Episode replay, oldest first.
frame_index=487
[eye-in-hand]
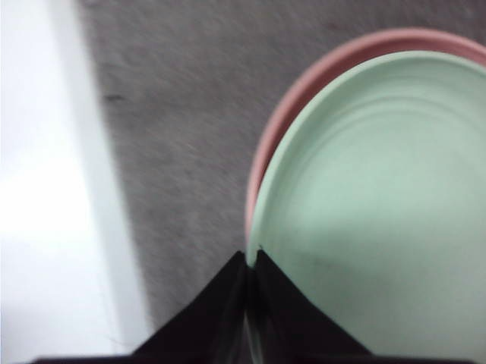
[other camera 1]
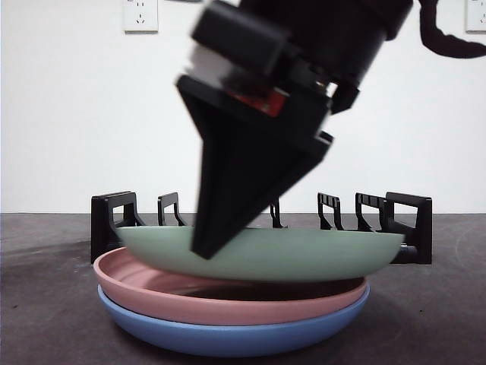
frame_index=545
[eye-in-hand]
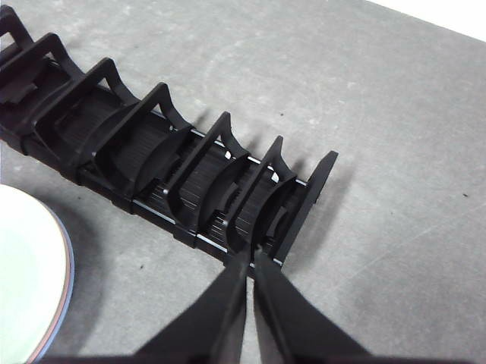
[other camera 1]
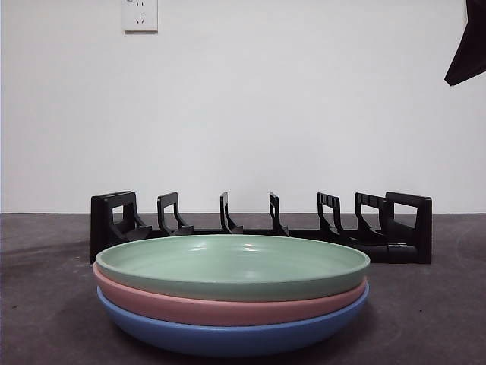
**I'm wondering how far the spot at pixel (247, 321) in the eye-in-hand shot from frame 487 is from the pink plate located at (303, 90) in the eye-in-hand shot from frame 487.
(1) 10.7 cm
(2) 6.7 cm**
(1)

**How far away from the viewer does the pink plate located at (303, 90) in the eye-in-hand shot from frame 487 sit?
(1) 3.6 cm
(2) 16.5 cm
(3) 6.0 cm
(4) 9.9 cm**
(2)

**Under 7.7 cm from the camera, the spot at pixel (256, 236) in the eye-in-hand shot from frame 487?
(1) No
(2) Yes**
(1)

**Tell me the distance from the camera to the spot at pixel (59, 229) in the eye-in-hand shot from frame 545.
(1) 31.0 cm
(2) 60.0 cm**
(1)

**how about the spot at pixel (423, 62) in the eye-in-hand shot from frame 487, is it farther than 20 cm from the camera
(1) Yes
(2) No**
(2)

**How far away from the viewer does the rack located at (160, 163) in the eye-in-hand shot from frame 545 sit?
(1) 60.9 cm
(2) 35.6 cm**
(2)

